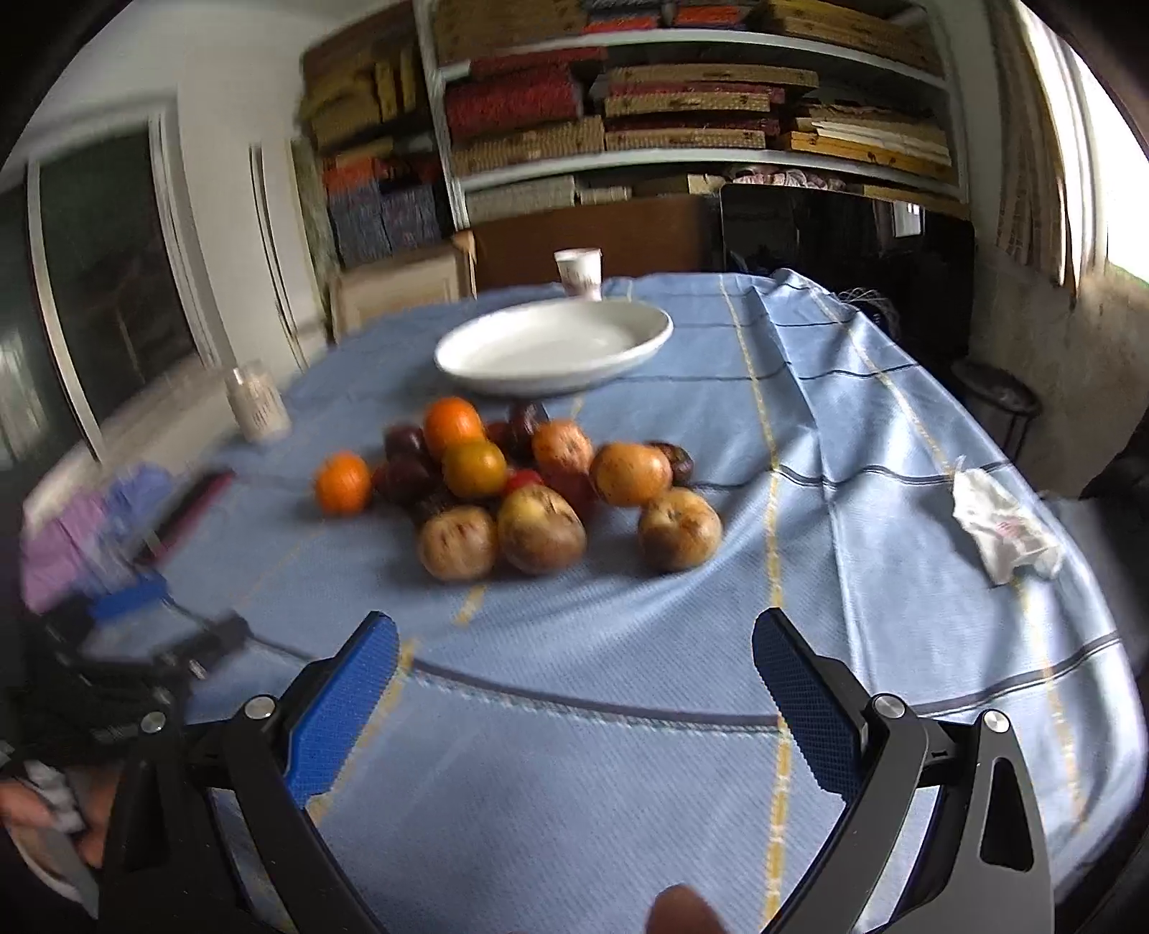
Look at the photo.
farthest of the paper cup at (580, 267) and the brownish apple-like fruit at (680, 530) - The paper cup
sensor-to-white plate at (564, 345) distance - 0.502 meters
the brownish apple-like fruit at (680, 530) width estimate - 0.042 meters
